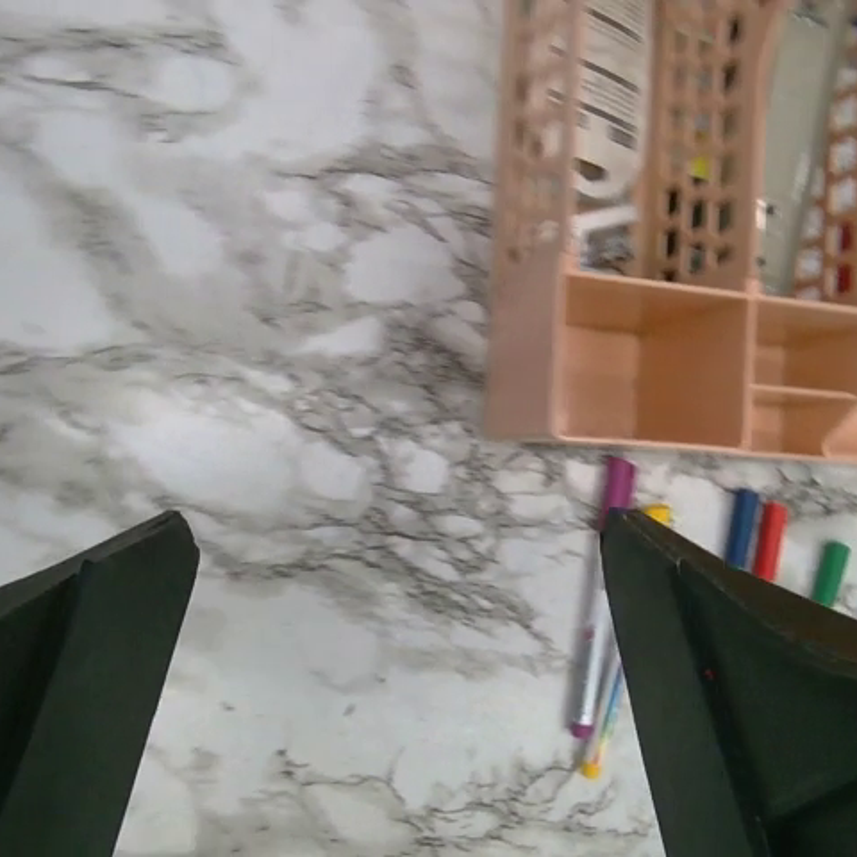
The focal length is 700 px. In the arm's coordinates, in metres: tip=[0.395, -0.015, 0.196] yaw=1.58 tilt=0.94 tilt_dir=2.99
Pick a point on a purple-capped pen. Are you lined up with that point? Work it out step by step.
Purple-capped pen: pixel (593, 625)
Where the gripper would land if lowered straight down: (327, 496)
Gap right in the picture ≈ 0.130 m
Gap up in the picture ≈ -0.066 m
Picture right, in the arm's axes = (cos(yaw), sin(yaw)) = (cos(1.58), sin(1.58)) = (-0.009, 1.000)
Picture up, in the arm's axes = (-sin(yaw), cos(yaw)) = (-1.000, -0.009)
Move = gap right × picture right + gap up × picture up = 0.130 × (-0.009, 1.000) + (-0.066) × (-1.000, -0.009) = (0.065, 0.131) m
New position = tip + move = (0.395, -0.015) + (0.065, 0.131) = (0.460, 0.116) m
Distance to move = √(0.065² + 0.131²) = 0.146 m
Lined up (within 0.02 m)? 0.146 ≥ 0.02, so no
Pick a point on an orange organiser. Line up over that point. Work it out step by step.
Orange organiser: pixel (656, 384)
Where the gripper would land if lowered straight down: (327, 496)
Gap right in the picture ≈ 0.157 m
Gap up in the picture ≈ 0.052 m
Picture right, in the arm's axes = (cos(yaw), sin(yaw)) = (cos(1.58), sin(1.58)) = (-0.009, 1.000)
Picture up, in the arm's axes = (-sin(yaw), cos(yaw)) = (-1.000, -0.009)
Move = gap right × picture right + gap up × picture up = 0.157 × (-0.009, 1.000) + 0.052 × (-1.000, -0.009) = (-0.053, 0.157) m
New position = tip + move = (0.395, -0.015) + (-0.053, 0.157) = (0.342, 0.142) m
Distance to move = √((-0.053)² + 0.157²) = 0.166 m
Lined up to begin with (within 0.02 m)? 0.166 ≥ 0.02, so no
